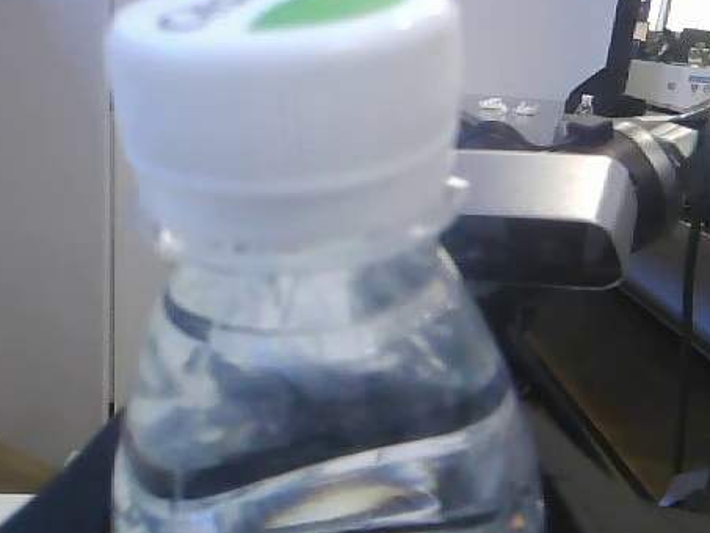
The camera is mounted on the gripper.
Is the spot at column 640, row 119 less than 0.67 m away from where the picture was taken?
Yes

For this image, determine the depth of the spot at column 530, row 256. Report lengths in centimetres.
17.3

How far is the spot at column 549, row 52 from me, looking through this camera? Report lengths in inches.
142.7

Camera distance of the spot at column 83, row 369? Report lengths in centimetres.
179.2

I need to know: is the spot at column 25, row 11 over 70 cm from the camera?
Yes

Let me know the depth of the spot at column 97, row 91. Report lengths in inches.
60.8

